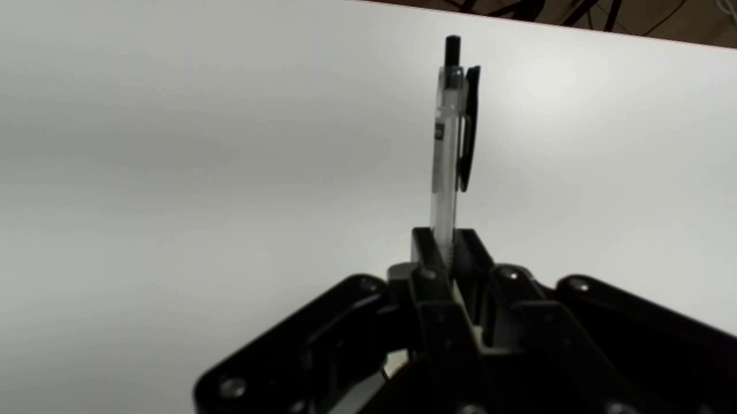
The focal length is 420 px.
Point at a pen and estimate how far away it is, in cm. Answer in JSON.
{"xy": [445, 149], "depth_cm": 16.6}
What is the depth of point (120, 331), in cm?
34.1
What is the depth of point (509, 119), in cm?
40.7
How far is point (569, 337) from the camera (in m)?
0.092
